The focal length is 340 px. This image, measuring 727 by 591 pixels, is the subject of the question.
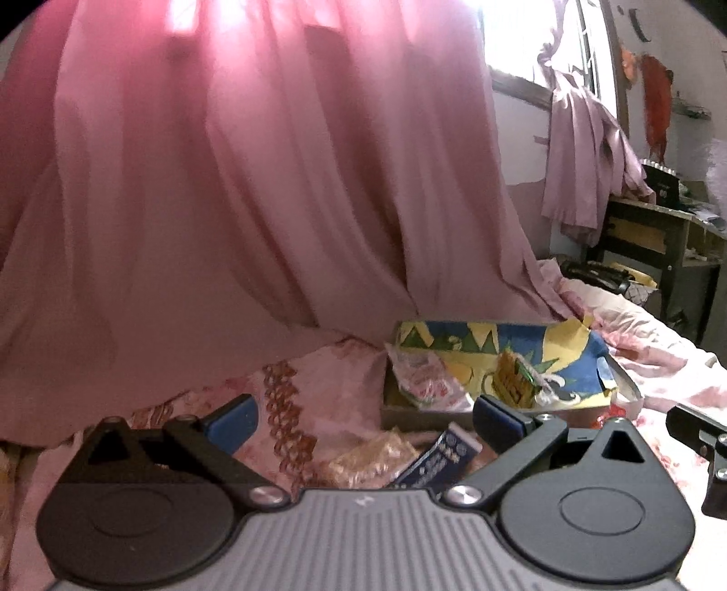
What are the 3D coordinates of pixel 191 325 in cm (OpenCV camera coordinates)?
(-28.2, 1.8, 49.3)

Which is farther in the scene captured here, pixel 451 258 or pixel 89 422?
pixel 451 258

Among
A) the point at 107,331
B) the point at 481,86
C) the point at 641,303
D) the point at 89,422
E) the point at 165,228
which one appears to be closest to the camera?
the point at 89,422

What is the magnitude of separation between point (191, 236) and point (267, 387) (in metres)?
0.28

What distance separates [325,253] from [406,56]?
0.41 m

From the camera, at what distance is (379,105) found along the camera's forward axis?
0.50 m

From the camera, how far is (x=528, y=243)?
26.70 inches

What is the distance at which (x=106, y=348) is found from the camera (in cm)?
40.6

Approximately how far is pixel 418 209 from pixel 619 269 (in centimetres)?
57.4

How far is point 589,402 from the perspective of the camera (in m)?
0.39

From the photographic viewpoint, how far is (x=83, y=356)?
365 millimetres

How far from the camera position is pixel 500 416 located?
0.11 m

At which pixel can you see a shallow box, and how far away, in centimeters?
(577,350), 50.6 centimeters

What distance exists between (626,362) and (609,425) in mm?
547

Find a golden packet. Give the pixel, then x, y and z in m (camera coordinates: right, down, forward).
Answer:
(373, 459), at (0.007, 0.144, 0.314)

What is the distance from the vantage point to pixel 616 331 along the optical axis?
0.54 m

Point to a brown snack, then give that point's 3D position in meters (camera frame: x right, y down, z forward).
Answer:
[516, 380], at (0.189, 0.083, 0.391)

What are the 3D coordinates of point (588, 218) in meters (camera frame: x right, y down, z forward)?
(0.625, -0.271, 0.771)

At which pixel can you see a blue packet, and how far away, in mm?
(443, 459), 309 mm

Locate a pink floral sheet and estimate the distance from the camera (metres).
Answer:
(296,409), 0.394 metres

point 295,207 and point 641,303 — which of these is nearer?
point 295,207

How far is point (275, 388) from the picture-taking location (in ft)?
1.43
